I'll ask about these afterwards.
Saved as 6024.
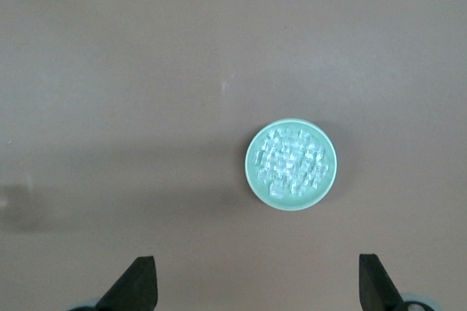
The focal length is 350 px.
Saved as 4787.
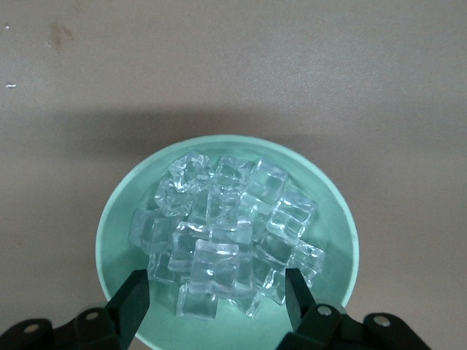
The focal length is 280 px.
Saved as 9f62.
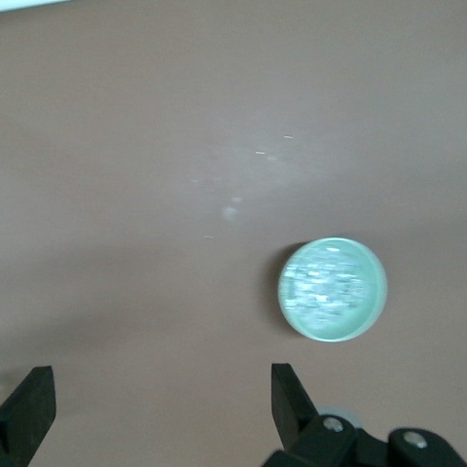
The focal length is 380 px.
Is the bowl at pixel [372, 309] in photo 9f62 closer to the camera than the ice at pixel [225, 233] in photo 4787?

No.

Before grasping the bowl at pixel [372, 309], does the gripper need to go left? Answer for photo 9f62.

No.

